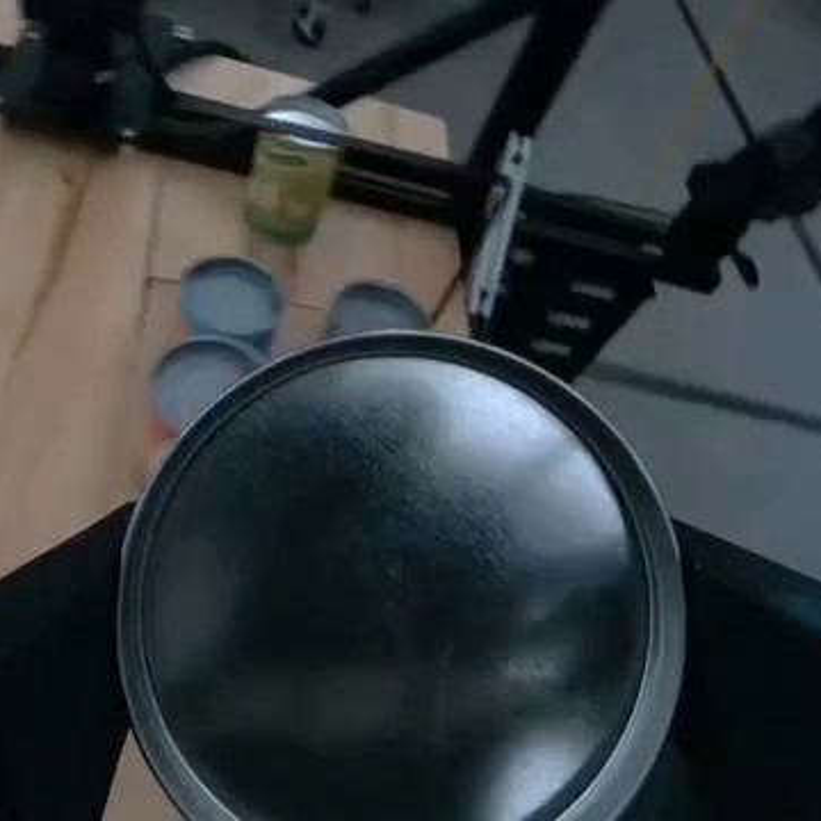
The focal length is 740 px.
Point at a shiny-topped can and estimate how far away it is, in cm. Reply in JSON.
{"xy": [404, 612], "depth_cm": 8.7}
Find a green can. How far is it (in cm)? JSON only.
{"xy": [293, 169], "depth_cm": 57.0}
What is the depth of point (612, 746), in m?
0.08
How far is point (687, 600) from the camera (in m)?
0.09
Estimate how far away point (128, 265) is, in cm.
57.0
